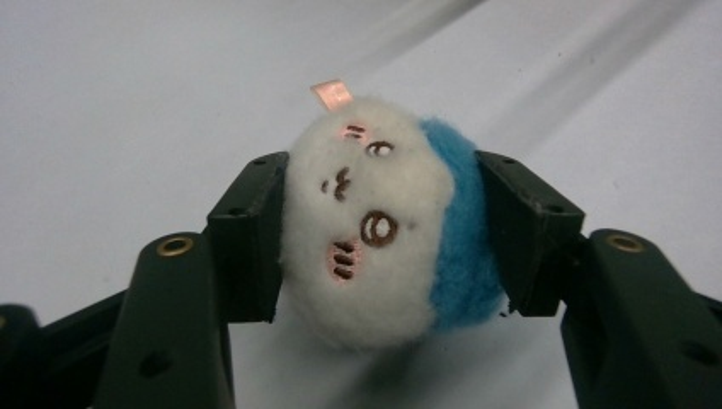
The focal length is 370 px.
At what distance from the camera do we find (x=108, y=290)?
0.398 ft

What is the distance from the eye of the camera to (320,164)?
8.8 cm

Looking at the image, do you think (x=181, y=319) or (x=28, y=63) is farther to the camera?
(x=28, y=63)

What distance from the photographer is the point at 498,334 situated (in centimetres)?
10.5

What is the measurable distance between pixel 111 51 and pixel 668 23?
25.7 cm

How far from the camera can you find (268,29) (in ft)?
0.582

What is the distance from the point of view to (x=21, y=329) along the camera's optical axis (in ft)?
0.188

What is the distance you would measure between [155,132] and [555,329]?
0.162 meters

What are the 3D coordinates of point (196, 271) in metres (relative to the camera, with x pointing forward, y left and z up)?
(0.066, 0.029, -0.012)

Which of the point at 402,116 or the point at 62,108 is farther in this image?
the point at 62,108

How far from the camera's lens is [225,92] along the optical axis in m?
0.159

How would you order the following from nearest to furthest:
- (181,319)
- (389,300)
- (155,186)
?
(181,319)
(389,300)
(155,186)

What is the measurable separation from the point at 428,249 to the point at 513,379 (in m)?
0.051

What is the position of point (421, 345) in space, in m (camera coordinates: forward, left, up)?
(0.105, -0.017, -0.040)

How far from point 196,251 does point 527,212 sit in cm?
6.6

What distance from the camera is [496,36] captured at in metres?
0.165

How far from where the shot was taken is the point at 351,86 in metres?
0.156
